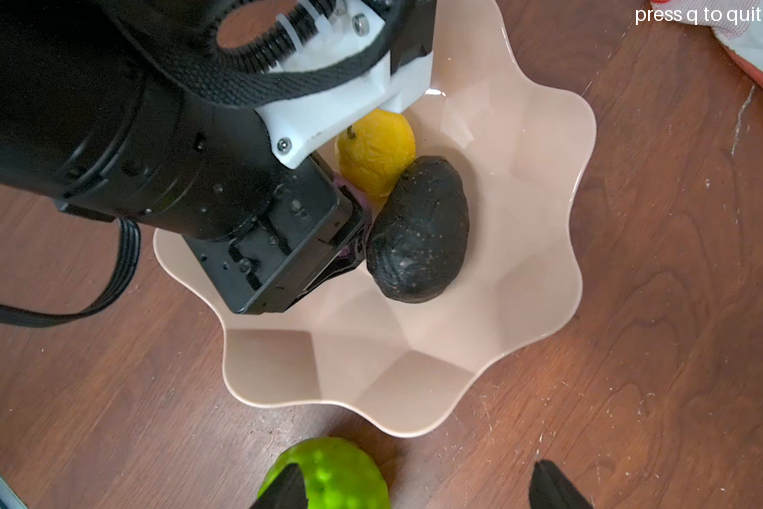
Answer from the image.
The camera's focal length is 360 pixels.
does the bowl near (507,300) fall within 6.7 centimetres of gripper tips no
